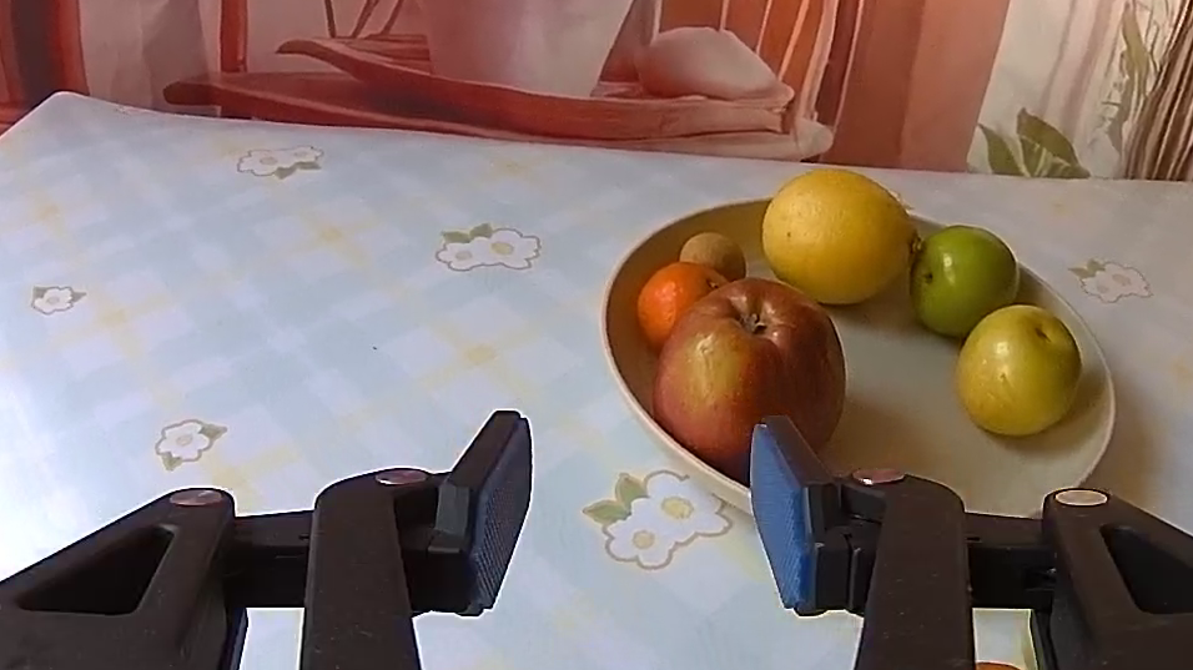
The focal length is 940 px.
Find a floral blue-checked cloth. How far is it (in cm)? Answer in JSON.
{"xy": [137, 307], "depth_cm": 34.3}
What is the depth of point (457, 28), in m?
0.58
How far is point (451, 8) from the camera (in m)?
0.58
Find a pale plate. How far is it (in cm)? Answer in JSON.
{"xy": [900, 419], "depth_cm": 32.7}
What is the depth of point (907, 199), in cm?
48.6
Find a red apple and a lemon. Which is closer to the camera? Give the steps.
Red apple: at (754, 352), depth ≈ 27.0 cm
Lemon: at (837, 233), depth ≈ 35.8 cm
Depths: 27.0 < 35.8
Closer: red apple
